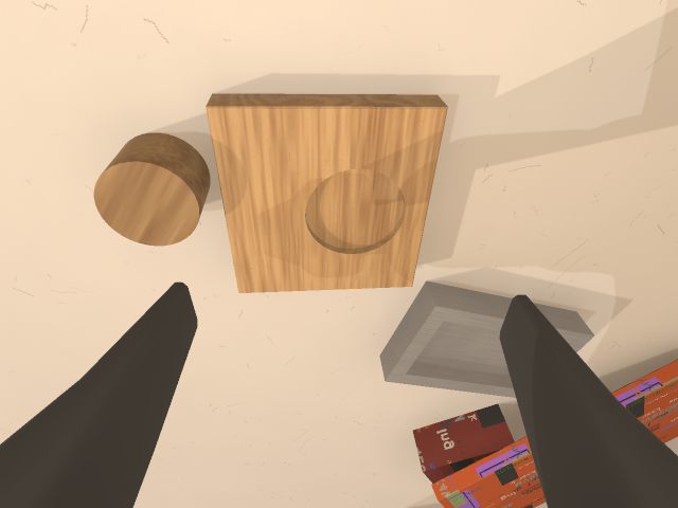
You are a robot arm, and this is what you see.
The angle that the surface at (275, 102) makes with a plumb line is 1°.
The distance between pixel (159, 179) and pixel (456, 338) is 5.9 in.
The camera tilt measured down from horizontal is 51°.
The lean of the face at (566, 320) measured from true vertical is 0°.
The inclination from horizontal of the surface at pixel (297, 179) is 0°.
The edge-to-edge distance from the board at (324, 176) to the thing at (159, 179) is 0.2 in.
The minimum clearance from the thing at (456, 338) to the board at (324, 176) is 0.5 in.
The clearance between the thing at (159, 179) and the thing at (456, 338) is 3.9 in.
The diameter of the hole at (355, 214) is 1.4 in.
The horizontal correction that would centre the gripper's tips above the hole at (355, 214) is 0.4 in.
